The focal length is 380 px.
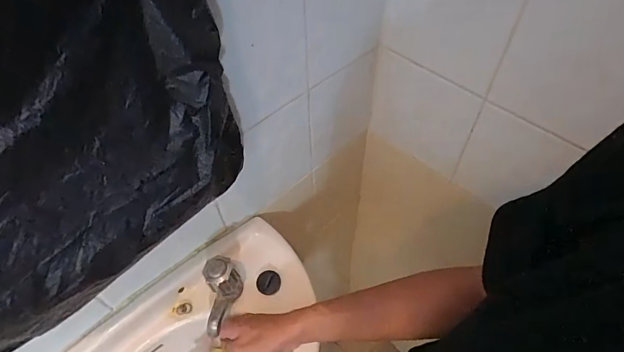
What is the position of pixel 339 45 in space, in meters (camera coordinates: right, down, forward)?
(0.041, -0.199, 0.585)

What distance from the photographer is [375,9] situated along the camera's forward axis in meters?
0.57

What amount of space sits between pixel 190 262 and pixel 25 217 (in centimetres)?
31.3

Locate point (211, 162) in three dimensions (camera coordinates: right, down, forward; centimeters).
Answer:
(-10.7, -1.5, 40.4)

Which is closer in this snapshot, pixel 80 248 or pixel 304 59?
pixel 80 248

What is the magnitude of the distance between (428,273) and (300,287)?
0.22 metres

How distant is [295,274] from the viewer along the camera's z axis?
0.62m

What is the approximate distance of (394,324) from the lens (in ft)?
1.59

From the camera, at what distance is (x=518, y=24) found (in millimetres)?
483

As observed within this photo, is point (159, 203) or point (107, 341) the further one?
point (107, 341)

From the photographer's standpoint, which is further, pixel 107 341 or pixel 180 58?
pixel 107 341

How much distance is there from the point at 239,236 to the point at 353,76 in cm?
33.2

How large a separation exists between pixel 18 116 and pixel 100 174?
0.08 meters

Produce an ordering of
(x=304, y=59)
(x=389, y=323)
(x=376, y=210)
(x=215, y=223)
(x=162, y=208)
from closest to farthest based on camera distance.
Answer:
1. (x=162, y=208)
2. (x=389, y=323)
3. (x=304, y=59)
4. (x=215, y=223)
5. (x=376, y=210)

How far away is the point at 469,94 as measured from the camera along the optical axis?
581 mm

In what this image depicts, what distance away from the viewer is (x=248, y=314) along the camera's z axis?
0.59m

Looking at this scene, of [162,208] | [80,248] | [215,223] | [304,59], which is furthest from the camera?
[215,223]

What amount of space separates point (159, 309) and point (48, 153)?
0.35 m

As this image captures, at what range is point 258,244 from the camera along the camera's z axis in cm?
65.0

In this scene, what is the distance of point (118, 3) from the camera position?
279mm

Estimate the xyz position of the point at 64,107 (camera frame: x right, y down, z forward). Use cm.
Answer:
(-19.5, -5.4, 30.1)

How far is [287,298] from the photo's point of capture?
61.3cm

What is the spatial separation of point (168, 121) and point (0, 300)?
20.9 centimetres
